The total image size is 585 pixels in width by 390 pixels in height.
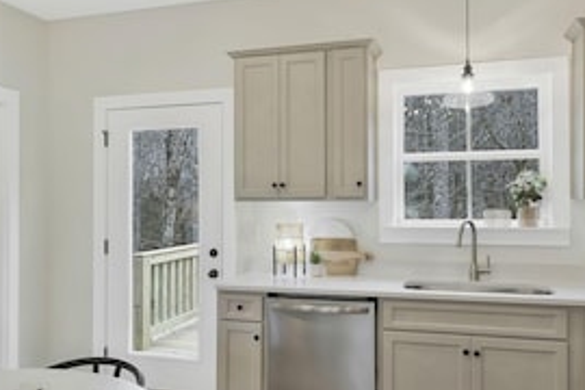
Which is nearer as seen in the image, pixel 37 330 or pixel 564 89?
pixel 564 89

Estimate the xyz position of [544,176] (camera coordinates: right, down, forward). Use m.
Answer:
(1.49, -0.10, 3.80)

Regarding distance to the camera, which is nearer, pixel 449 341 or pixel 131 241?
pixel 449 341

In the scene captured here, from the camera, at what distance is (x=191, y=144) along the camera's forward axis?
4.40 meters

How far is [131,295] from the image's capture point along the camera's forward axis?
4450 mm

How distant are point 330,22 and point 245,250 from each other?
163 centimetres

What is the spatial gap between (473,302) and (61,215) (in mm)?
3094

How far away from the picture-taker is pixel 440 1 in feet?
13.0

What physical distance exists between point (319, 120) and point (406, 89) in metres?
0.67

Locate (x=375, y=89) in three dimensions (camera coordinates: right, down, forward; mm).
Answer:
(518, -663, 4030)

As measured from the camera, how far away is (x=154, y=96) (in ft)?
14.6

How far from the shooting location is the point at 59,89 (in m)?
4.71

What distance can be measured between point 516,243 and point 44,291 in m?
3.39

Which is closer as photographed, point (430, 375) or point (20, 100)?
point (430, 375)

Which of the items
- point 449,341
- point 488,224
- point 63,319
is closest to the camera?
point 449,341

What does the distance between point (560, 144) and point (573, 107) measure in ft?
0.71

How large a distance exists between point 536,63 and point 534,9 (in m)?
0.32

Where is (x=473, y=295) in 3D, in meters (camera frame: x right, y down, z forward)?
(0.92, 0.53, 3.21)

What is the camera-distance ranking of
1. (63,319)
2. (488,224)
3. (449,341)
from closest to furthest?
(449,341) < (488,224) < (63,319)

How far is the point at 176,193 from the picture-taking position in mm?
4413

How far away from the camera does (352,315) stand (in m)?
3.35

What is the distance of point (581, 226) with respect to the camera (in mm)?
3697

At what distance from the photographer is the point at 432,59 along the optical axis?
3.98 meters
